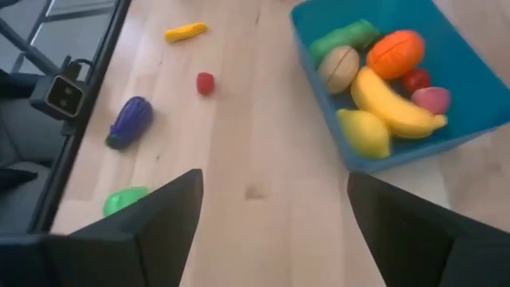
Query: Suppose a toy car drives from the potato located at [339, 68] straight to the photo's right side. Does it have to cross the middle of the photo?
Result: No
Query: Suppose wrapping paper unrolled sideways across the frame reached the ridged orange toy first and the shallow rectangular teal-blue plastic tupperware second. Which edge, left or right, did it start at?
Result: Left
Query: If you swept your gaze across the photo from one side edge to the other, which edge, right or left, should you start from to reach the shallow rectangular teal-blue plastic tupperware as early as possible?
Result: Right
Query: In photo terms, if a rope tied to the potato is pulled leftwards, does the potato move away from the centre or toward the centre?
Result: Toward the centre
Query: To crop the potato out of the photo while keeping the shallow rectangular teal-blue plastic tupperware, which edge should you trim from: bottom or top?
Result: Top
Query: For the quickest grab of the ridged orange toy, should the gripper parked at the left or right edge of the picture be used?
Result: Right
